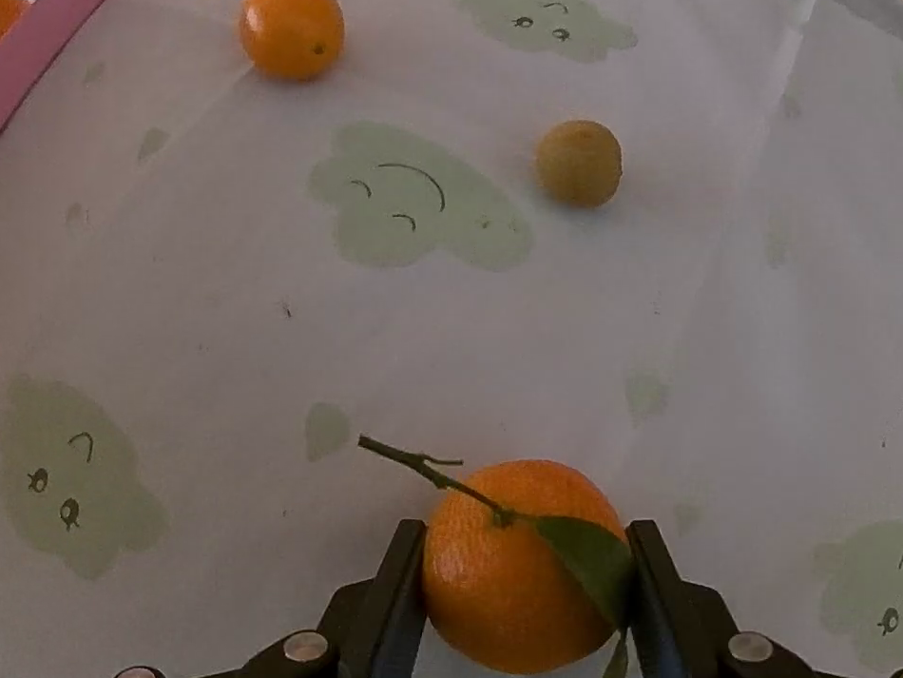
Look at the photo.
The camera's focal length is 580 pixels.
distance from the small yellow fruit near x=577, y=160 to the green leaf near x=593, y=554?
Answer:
~10.0 centimetres
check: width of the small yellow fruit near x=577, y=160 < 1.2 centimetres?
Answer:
No
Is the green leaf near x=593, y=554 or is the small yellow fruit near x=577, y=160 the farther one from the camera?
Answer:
The small yellow fruit is the farther one.
